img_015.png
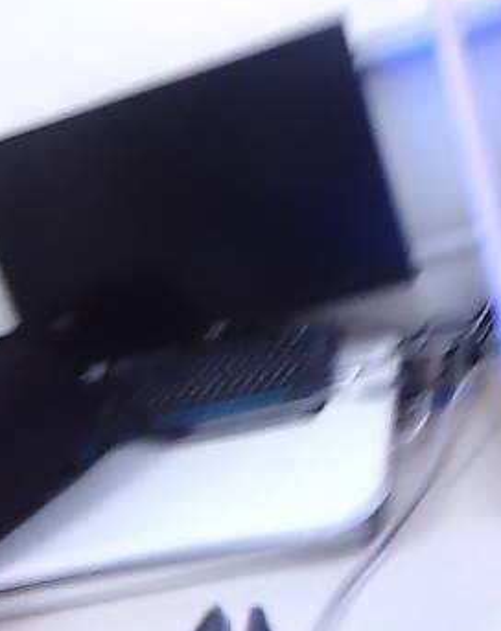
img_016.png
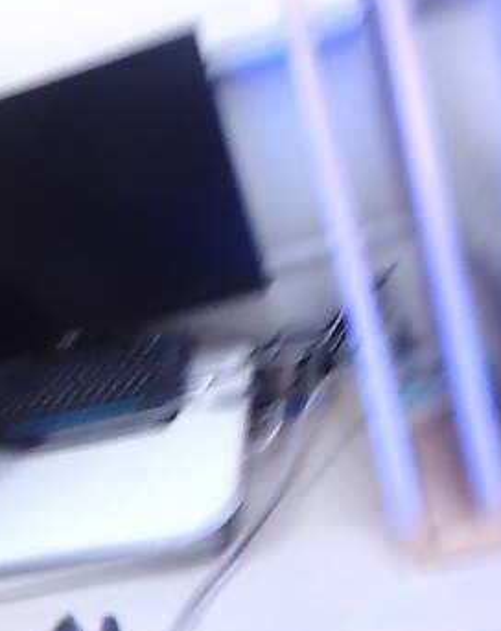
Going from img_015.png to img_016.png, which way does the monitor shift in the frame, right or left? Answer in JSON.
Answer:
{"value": "left"}
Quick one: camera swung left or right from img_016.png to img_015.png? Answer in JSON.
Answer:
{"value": "left"}
